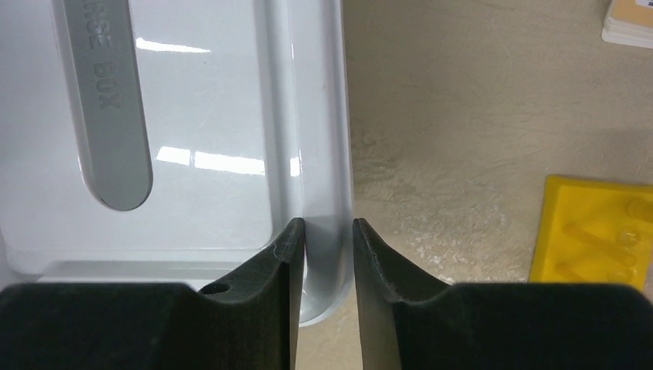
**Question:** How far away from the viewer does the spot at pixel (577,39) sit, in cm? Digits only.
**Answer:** 25.0

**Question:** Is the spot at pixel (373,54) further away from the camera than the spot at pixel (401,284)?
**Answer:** Yes.

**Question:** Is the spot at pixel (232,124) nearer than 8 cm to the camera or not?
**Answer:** No.

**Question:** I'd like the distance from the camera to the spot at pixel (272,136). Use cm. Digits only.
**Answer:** 13.9

